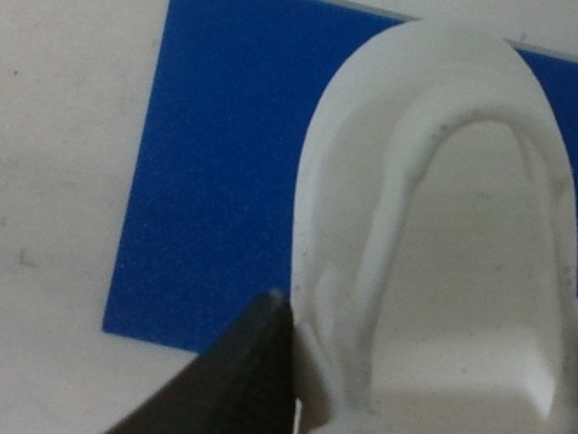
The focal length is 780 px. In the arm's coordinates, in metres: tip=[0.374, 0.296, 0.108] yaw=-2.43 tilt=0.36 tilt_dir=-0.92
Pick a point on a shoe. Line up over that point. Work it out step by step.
Shoe: at (443, 242)
Spot straight below the gripper: (428, 339)
Error right in the picture ≈ 0.003 m
Error up in the picture ≈ 0.016 m
Picture right, in the arm's axes = (cos(yaw), sin(yaw)) = (cos(-2.43), sin(-2.43)) = (-0.757, -0.653)
Picture up, in the arm's axes = (-sin(yaw), cos(yaw)) = (0.653, -0.757)
Move = error right × picture right + error up × picture up = 0.003 × (-0.757, -0.653) + 0.016 × (0.653, -0.757) = (0.008, -0.014) m
New position = tip + move = (0.374, 0.296) + (0.008, -0.014) = (0.382, 0.282) m
Distance to move = √(0.008² + (-0.014)²) = 0.016 m
Lined up before moving (within 0.02 m)? 0.016 < 0.02, so yes
